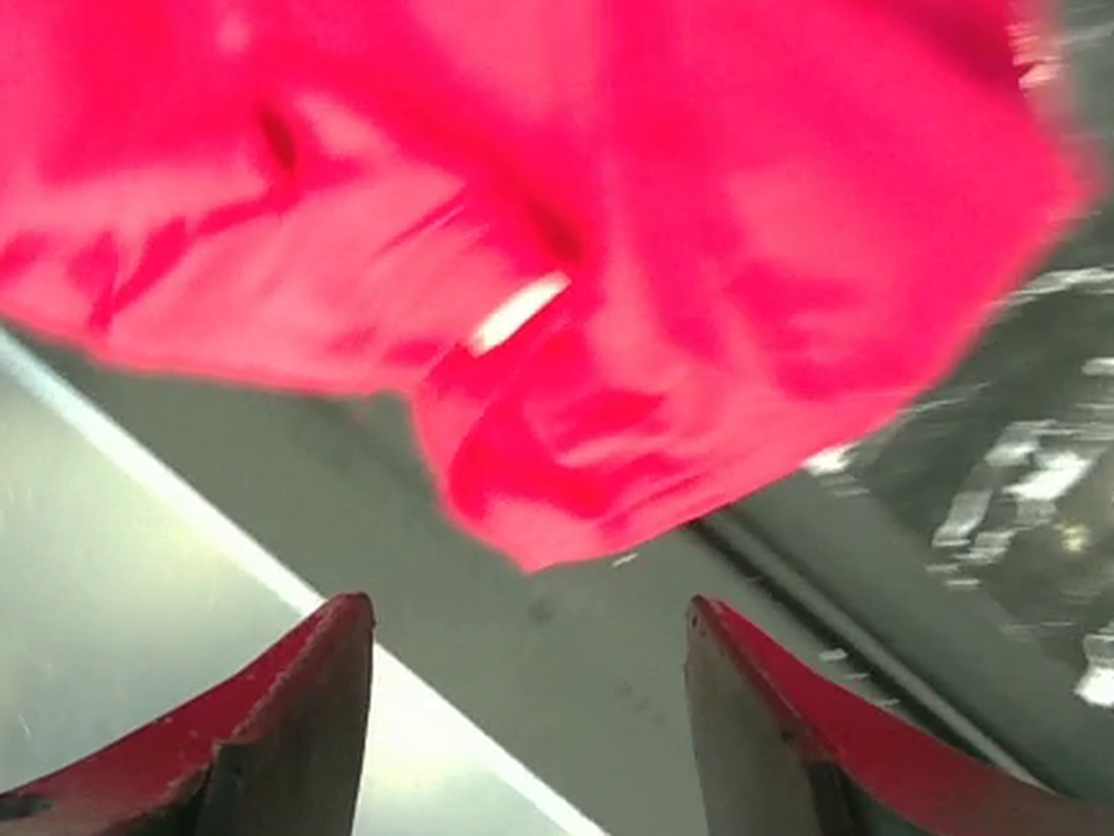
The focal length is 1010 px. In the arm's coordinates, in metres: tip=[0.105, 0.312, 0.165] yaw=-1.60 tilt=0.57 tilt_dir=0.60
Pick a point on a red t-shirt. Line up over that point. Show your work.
Red t-shirt: at (477, 147)
Going straight down, the gripper lands at: (713, 358)
Error right in the picture ≈ -0.067 m
Error up in the picture ≈ 0.052 m
Picture right, in the arm's axes = (cos(yaw), sin(yaw)) = (cos(-1.60), sin(-1.60)) = (-0.029, -1.000)
Picture up, in the arm's axes = (-sin(yaw), cos(yaw)) = (1.000, -0.029)
Move = error right × picture right + error up × picture up = -0.067 × (-0.029, -1.000) + 0.052 × (1.000, -0.029) = (0.054, 0.065) m
Goal = tip + move = (0.105, 0.312) + (0.054, 0.065) = (0.159, 0.377) m
Distance to move = √(0.054² + 0.065²) = 0.085 m
Lined up before moving (within 0.02 m)? 0.085 ≥ 0.02, so no
